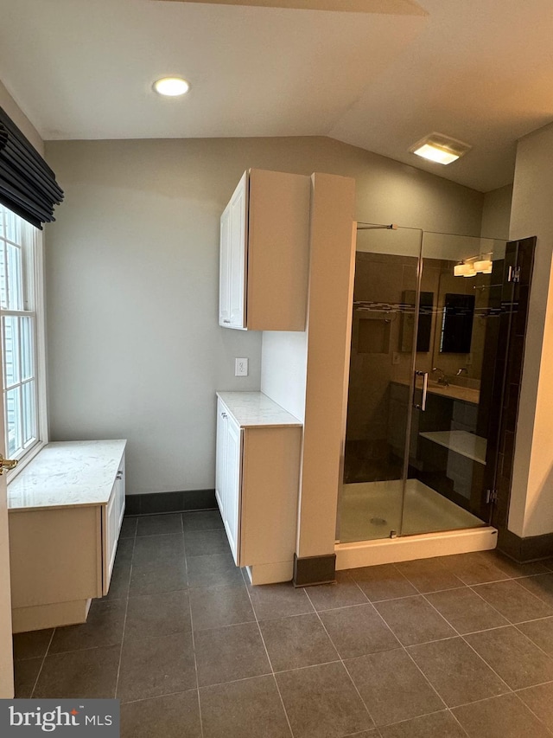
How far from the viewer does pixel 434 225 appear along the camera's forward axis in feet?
10.9

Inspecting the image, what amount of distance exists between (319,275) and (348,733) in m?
1.85

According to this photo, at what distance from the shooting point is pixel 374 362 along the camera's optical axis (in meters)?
2.57

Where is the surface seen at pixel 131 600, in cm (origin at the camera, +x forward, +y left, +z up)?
(212, 74, -118)

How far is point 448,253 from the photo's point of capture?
8.75 ft

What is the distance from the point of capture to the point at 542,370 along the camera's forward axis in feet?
7.95

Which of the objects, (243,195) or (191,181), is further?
(191,181)

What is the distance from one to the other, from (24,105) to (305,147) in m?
1.74

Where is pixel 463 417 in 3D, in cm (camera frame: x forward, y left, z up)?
(281, -127, -33)

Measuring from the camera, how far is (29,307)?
2.51 meters

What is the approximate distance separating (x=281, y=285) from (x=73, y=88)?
4.60ft

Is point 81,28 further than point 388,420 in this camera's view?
No

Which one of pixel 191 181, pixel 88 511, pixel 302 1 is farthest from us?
pixel 191 181

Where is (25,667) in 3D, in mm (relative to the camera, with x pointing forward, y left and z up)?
(1687, 1022, -1214)

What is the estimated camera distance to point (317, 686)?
164 cm

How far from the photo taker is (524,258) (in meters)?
2.48

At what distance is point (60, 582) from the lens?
6.28ft

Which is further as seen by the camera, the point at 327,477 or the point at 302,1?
the point at 327,477

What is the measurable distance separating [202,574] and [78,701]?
891mm

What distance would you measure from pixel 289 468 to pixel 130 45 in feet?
6.75

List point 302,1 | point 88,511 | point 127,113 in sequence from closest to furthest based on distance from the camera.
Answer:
point 302,1
point 88,511
point 127,113

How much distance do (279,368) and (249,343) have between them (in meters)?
0.55

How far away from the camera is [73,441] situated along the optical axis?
2785 mm
